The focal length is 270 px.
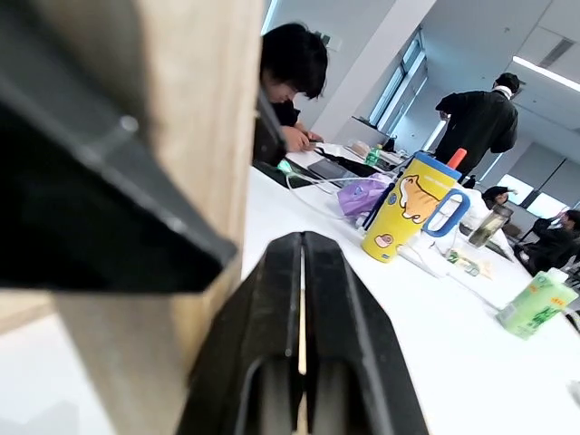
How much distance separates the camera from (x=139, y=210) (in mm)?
39

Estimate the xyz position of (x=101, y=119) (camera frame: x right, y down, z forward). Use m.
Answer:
(-0.028, -0.017, 0.040)

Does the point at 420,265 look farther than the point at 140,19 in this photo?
Yes

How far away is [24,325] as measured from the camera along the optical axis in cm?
15.4

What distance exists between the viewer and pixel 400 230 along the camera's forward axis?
19.01 inches

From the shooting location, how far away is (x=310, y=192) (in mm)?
600

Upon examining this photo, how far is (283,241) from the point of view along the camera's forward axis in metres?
0.087

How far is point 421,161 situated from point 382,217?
11.1cm

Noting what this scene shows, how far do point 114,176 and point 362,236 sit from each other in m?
0.540

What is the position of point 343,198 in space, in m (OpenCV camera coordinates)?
(0.115, -0.077, 0.621)

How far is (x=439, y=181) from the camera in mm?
451

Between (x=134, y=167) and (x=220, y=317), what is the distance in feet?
0.128

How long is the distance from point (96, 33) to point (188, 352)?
6.2 centimetres

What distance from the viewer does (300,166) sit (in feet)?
2.392

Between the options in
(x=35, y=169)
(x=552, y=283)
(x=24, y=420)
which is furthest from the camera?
(x=552, y=283)

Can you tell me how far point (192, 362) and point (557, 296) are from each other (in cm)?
62.8

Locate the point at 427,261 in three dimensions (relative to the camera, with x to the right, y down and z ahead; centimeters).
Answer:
(28.4, 6.2, 58.3)

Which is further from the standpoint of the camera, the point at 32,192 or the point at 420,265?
the point at 420,265

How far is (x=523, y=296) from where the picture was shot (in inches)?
20.12

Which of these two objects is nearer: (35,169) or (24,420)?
(35,169)

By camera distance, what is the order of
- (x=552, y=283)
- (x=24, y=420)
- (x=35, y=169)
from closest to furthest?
(x=35, y=169), (x=24, y=420), (x=552, y=283)

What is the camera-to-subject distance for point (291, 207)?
489mm

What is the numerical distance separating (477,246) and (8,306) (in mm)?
1162
